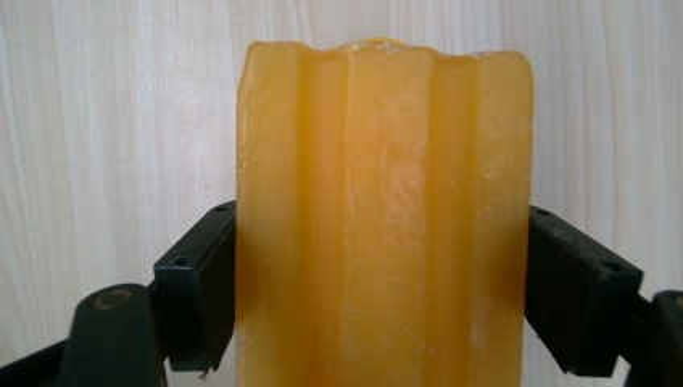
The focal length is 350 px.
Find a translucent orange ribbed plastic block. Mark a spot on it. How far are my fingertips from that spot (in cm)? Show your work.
Where the fingertips would meet: at (368, 213), depth ≈ 11.2 cm
Translucent orange ribbed plastic block: at (382, 218), depth ≈ 7.5 cm
Forward = object depth - fingertip depth = 7.5 - 11.2 = -3.7 cm
Right of the fingertips ≈ 0.0 cm
Down from the fingertips ≈ -0.1 cm
Total distance = sqrt(forward^2 + right^2 + down^2) = sqrt((-3.7)^2 + 0.0^2 + (-0.1)^2) = 3.7 cm
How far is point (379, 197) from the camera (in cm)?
8.0
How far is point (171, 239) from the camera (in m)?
0.17
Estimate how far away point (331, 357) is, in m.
0.07
